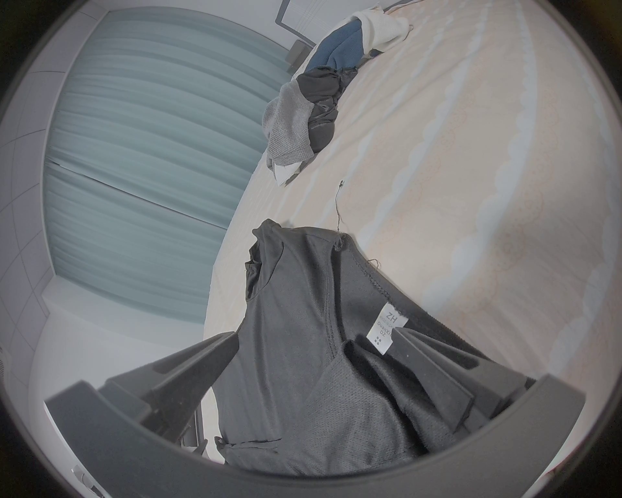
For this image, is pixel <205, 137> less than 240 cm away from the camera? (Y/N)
Y
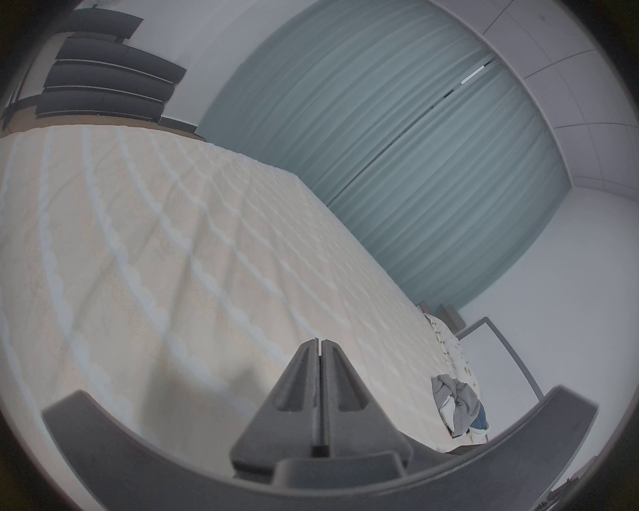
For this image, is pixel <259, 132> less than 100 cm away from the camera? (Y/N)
N
